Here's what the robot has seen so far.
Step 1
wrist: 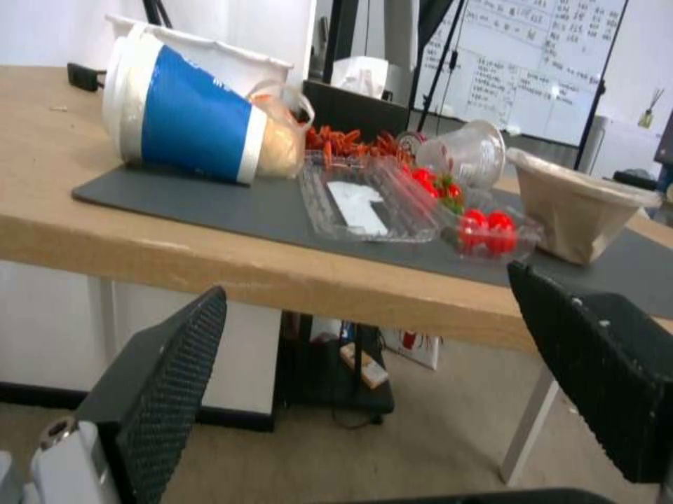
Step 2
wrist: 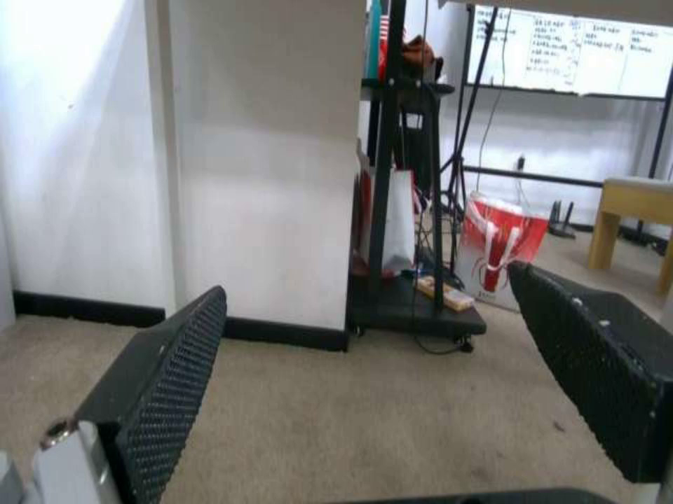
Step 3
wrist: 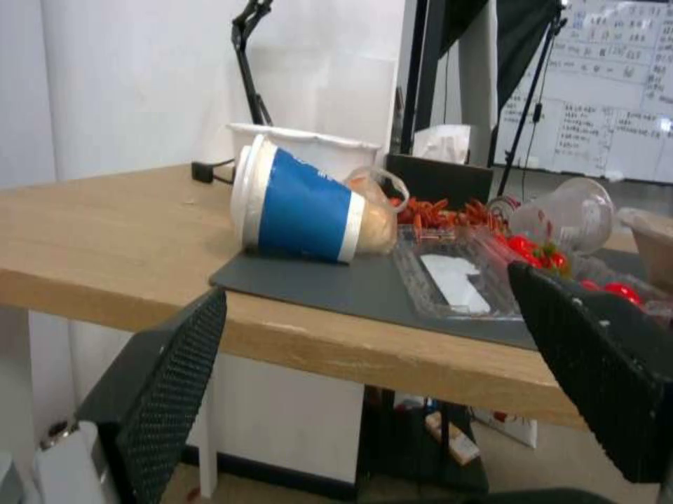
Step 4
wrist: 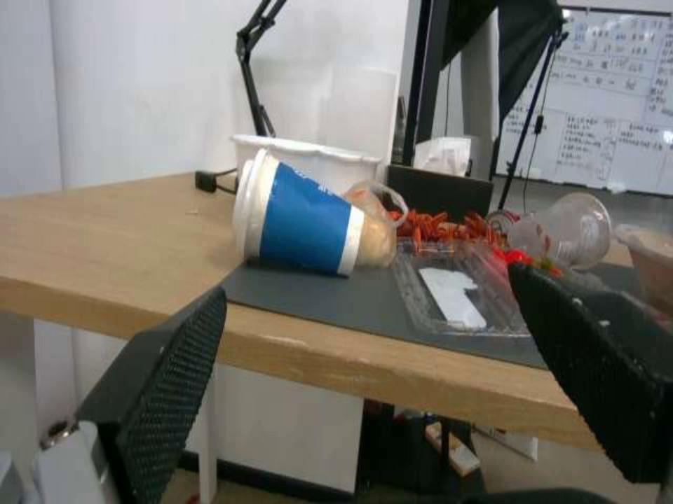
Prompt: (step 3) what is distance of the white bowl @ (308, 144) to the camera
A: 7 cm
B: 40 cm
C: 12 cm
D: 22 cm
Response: B

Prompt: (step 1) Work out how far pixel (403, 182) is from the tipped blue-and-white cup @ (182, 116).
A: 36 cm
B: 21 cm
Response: B

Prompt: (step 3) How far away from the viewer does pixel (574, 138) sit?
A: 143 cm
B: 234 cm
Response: B

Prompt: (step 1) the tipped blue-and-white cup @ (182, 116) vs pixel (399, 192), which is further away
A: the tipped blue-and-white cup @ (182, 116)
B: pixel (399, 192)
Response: B

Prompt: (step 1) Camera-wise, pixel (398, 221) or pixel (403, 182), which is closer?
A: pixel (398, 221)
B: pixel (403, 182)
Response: A

